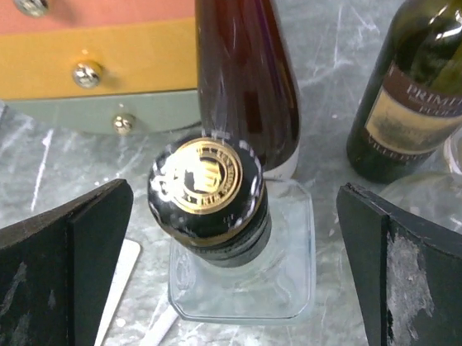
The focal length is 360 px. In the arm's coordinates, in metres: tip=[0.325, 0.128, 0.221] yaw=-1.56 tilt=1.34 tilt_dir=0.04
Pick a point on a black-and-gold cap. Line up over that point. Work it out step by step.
Black-and-gold cap: at (207, 185)
Where the gripper would land: (234, 191)
Gap right in the picture ~ -0.001 m
Gap up in the picture ~ -0.014 m
Picture right, in the arm's axes = (cos(yaw), sin(yaw)) = (cos(-1.56), sin(-1.56)) = (0.011, -1.000)
Picture up, in the arm's axes = (-sin(yaw), cos(yaw)) = (1.000, 0.011)
Move = gap right * picture right + gap up * picture up = -0.001 * (0.011, -1.000) + (-0.014) * (1.000, 0.011) = (-0.014, 0.001) m
Goal = tip + move = (0.325, 0.128) + (-0.014, 0.001) = (0.311, 0.129) m
Distance to move = sqrt((-0.014)**2 + 0.001**2) = 0.014 m
Lined up before the move (within 0.02 m)? 0.014 < 0.02, so yes
